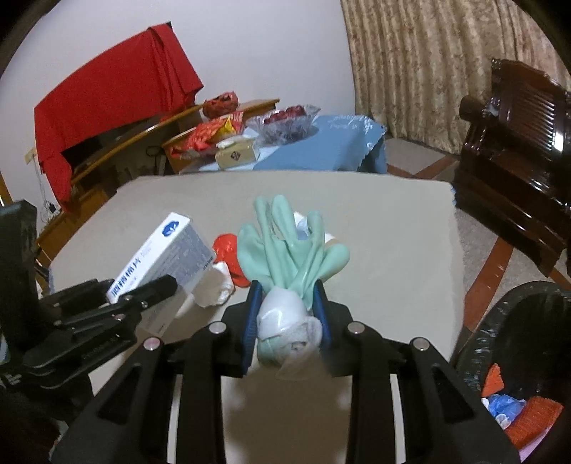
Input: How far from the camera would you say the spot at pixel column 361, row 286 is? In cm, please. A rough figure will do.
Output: 24cm
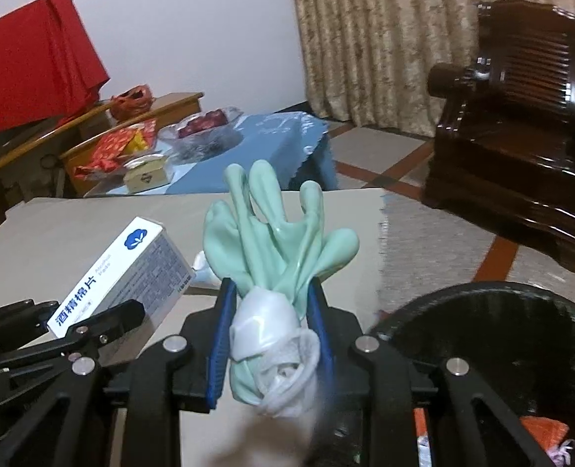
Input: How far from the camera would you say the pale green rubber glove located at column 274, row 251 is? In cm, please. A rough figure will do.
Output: 14cm
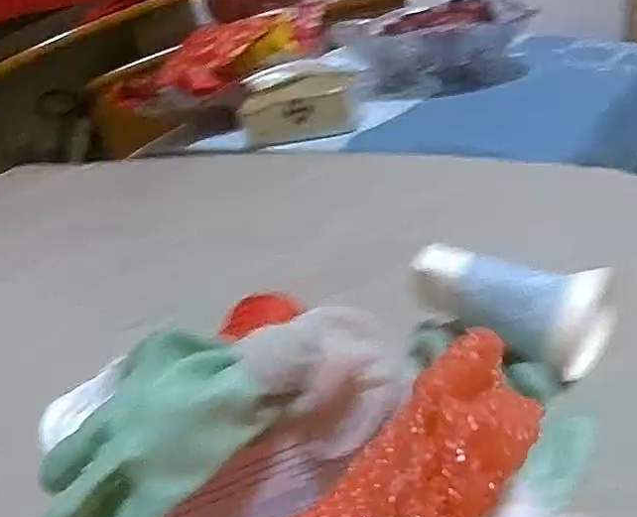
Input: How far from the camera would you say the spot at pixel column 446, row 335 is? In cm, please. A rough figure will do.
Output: 27cm
